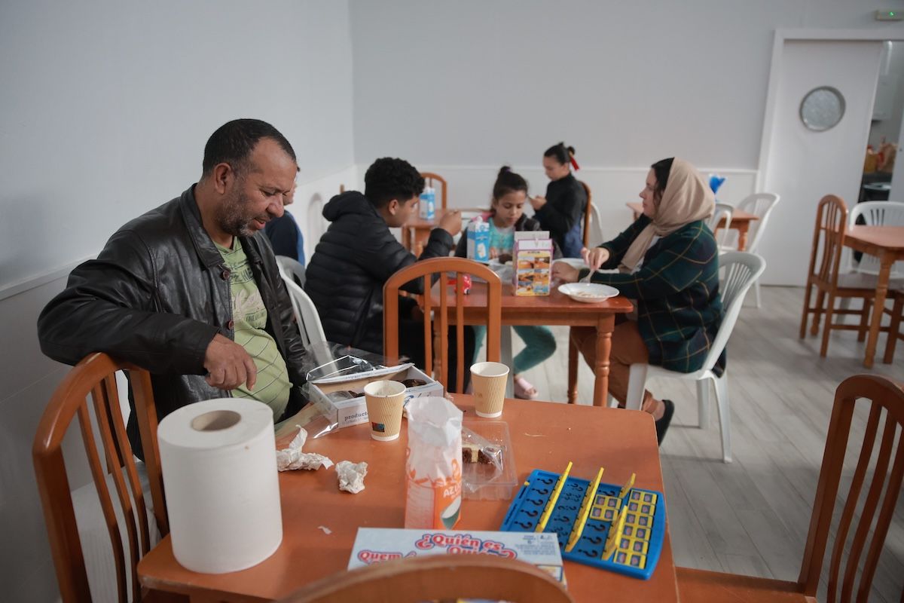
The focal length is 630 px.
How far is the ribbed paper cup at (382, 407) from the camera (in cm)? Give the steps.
Edges: (385, 379), (385, 441)
Physical span ≈ 11.2 cm
Span in the image = 441 - 379 = 62 px
Depth = focal length · physical span / span in the image = 630 · 11.2 / 62 = 113.8 cm
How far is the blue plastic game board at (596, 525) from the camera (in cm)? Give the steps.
Edges: (518, 488), (662, 546)
Physical span ≈ 22.7 cm
Span in the image = √((662 - 518)² + (546 - 488)²) = 155 px
Depth = focal length · physical span / span in the image = 630 · 22.7 / 155 = 92.3 cm
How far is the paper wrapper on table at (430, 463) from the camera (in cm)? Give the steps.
Edges: (434, 397), (433, 529)
Physical span ≈ 17.5 cm
Span in the image = √((434 - 433)² + (529 - 397)²) = 132 px
Depth = focal length · physical span / span in the image = 630 · 17.5 / 132 = 83.5 cm
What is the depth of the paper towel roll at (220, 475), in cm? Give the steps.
Edges: (220, 398), (220, 574)
Physical span ≈ 21.7 cm
Span in the image = 574 - 398 = 176 px
Depth = focal length · physical span / span in the image = 630 · 21.7 / 176 = 77.7 cm
